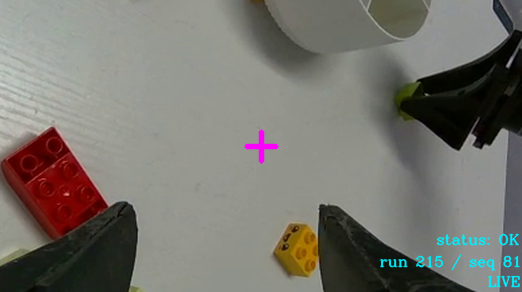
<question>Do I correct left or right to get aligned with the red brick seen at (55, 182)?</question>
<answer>Left!</answer>
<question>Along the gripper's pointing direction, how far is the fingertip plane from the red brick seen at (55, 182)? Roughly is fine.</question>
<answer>Around 72 millimetres forward.</answer>
